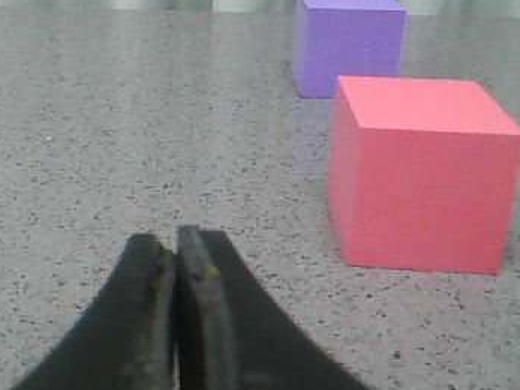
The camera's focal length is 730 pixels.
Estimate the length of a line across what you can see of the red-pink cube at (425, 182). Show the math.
True span ≈ 7.9 cm
Edge pixels: (420, 269), (431, 80)
Span in the image = √((431 - 420)² + (269 - 80)²) = 189 px
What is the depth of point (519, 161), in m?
0.269
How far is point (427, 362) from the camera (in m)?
0.240
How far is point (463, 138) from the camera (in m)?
0.268
